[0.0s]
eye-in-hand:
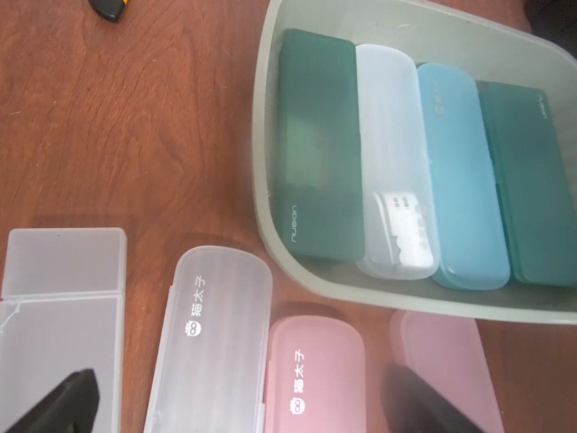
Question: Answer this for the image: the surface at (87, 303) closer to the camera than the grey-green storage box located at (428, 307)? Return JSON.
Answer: {"answer": true}

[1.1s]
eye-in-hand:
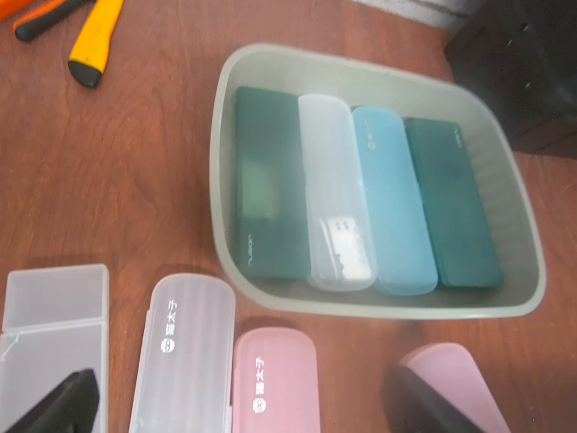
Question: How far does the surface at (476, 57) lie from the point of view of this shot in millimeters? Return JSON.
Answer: {"answer_mm": 477}

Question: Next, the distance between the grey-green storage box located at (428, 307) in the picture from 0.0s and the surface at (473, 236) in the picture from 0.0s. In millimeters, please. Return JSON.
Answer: {"answer_mm": 119}

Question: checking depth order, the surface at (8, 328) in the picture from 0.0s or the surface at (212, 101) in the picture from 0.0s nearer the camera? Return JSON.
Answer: {"answer": "surface at (8, 328) in the picture from 0.0s"}

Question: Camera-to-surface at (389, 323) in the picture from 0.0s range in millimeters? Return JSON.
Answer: {"answer_mm": 285}

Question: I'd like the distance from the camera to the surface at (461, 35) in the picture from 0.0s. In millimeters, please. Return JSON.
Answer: {"answer_mm": 324}

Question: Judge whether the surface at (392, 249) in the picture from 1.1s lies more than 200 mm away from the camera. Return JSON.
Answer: {"answer": true}

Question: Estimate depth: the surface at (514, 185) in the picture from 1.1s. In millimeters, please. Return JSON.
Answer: {"answer_mm": 393}

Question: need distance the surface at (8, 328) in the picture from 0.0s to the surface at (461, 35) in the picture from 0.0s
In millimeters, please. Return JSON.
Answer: {"answer_mm": 438}

